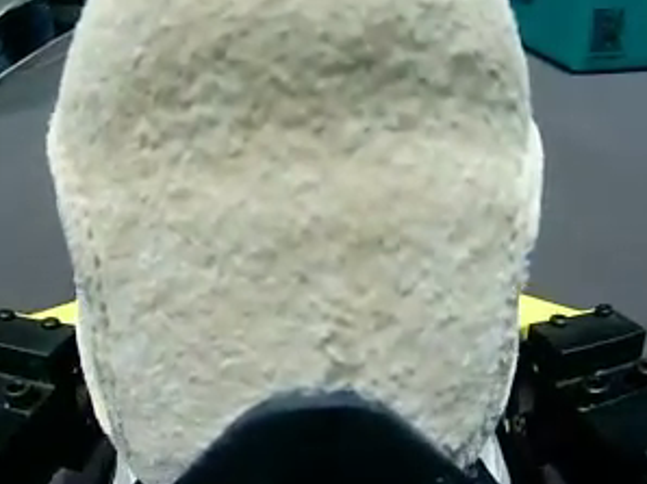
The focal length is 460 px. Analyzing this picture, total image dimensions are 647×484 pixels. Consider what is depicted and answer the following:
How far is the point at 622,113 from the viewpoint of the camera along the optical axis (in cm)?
27.8

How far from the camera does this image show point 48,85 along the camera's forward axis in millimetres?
398

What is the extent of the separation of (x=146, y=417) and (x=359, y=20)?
0.193ft

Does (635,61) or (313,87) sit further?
(635,61)

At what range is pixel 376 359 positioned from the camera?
0.057 m

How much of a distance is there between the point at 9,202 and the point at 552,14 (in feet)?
1.519

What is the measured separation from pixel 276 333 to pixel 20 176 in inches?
10.32

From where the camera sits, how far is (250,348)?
55mm

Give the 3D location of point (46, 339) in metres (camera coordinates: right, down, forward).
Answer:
(-0.050, 0.021, 0.074)

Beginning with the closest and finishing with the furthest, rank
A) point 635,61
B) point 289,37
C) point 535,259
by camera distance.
point 289,37 < point 535,259 < point 635,61

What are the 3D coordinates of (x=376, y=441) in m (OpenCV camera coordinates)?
(0.007, 0.026, 0.055)

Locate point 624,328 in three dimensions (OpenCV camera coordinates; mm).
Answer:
(57, 20, 74)

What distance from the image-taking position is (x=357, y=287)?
0.054 metres

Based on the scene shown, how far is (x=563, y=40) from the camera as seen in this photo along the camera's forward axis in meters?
0.354

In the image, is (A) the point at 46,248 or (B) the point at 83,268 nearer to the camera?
(B) the point at 83,268

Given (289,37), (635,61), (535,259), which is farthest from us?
(635,61)

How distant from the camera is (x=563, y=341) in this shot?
7.5 centimetres

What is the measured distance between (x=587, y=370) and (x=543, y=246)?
11.6cm

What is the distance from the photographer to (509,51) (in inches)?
2.02

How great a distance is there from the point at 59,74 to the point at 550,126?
487 millimetres

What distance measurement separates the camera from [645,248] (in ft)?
0.544

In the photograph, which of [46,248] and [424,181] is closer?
[424,181]

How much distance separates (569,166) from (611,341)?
18.4cm
